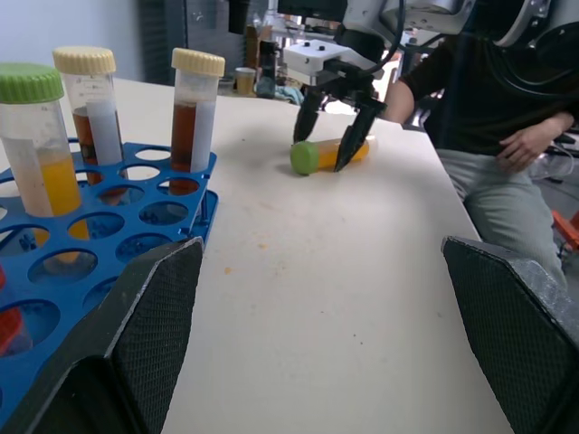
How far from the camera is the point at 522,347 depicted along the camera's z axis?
0.219 ft

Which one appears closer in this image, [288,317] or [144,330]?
[144,330]

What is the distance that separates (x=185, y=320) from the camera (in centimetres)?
8.6

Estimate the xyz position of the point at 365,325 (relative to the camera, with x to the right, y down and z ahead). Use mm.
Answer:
(46, 64, 212)

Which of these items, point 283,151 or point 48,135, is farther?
point 283,151

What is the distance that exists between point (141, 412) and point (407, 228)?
11.19 inches

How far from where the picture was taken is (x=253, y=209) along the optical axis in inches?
12.24

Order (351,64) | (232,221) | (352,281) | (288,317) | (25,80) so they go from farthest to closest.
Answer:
(351,64), (232,221), (352,281), (288,317), (25,80)

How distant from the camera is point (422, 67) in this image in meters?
1.021

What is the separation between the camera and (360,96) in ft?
1.191

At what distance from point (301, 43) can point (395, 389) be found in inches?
12.28

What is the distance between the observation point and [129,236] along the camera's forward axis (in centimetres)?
18.7

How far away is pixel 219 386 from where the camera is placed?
0.551 feet

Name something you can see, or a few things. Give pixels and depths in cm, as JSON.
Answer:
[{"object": "person", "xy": [507, 136], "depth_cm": 100.1}]

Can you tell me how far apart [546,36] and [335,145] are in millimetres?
218

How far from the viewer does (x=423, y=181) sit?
0.407m

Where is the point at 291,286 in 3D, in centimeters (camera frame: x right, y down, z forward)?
(0.2, 4.5, 23.4)
